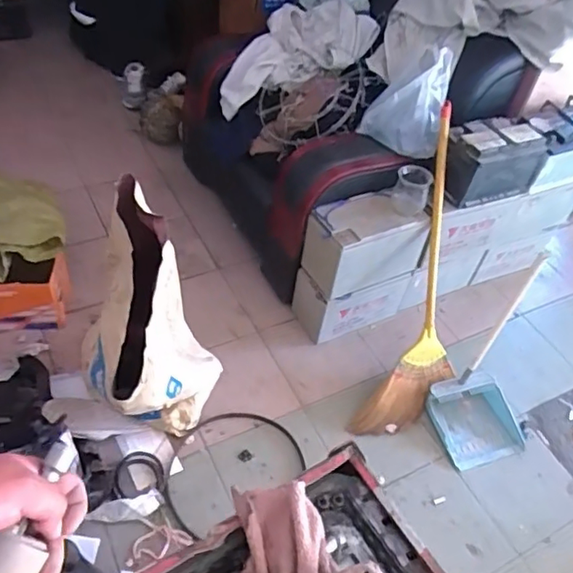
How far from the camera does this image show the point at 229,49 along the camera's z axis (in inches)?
76.32

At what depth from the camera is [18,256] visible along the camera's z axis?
1617mm

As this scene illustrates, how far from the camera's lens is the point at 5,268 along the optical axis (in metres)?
1.573

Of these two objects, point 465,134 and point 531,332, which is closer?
point 465,134

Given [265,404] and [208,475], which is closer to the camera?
[208,475]

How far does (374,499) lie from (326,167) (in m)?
1.076

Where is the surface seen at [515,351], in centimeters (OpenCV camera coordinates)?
(73.9, 21.0, 184.6)

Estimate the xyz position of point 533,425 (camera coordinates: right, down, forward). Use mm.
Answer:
(732, 413, 1694)

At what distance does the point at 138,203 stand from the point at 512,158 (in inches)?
41.53

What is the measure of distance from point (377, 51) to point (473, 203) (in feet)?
1.910

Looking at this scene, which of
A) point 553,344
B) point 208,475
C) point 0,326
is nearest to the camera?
point 208,475

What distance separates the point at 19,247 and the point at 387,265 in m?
1.063

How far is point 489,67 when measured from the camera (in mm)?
1690

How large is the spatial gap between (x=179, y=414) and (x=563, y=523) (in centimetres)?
106.6

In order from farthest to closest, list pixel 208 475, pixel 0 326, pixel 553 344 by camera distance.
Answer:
pixel 553 344 → pixel 0 326 → pixel 208 475

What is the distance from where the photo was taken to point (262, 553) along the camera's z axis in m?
0.606

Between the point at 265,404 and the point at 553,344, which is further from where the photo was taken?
the point at 553,344

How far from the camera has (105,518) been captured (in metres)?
1.371

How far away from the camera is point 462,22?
1663 mm

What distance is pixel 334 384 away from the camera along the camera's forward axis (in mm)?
1862

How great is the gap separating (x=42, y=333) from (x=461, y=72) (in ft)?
4.913

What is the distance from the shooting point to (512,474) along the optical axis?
5.238 ft

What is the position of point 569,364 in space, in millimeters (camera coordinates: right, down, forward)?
(927, 256, 1871)
